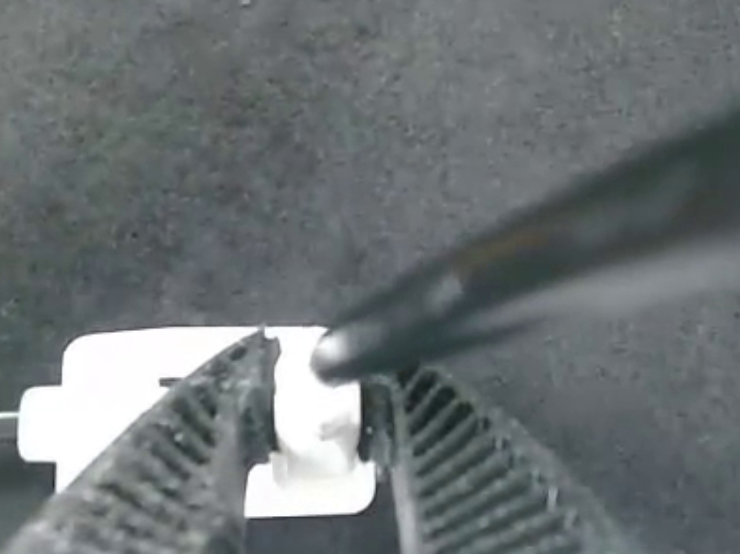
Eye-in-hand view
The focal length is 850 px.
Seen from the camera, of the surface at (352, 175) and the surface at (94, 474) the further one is the surface at (352, 175).
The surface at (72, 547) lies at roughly 8.8 cm from the camera.
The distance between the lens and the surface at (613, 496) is 15.0 cm.
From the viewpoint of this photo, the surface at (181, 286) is 15.5 cm away.
